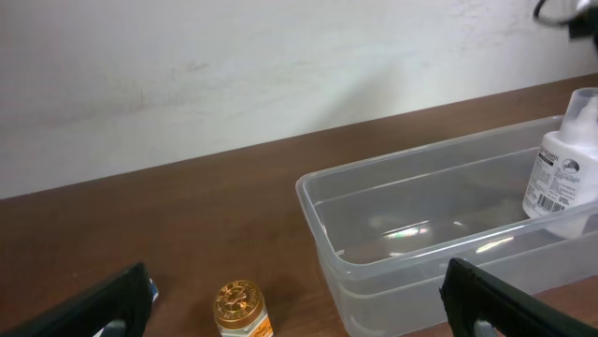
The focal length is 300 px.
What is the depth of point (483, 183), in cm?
34.8
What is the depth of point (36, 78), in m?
0.500
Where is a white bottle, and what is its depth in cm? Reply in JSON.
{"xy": [563, 179], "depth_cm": 26.8}
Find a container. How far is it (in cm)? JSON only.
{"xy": [414, 207], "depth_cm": 34.2}
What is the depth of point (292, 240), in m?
0.365
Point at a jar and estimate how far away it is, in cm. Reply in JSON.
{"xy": [241, 318], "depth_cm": 22.7}
